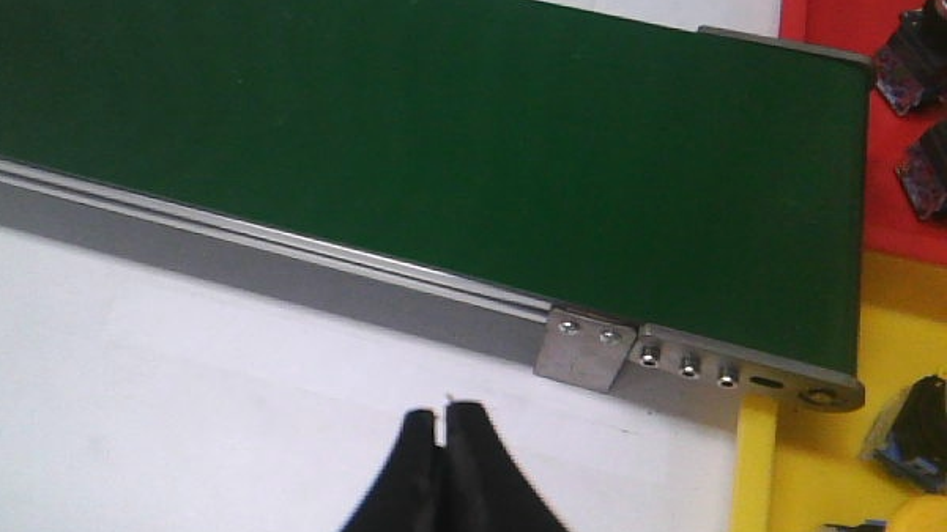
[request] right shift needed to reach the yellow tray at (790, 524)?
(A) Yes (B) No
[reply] A
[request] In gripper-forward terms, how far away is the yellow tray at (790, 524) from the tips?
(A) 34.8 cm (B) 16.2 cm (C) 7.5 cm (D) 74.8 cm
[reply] B
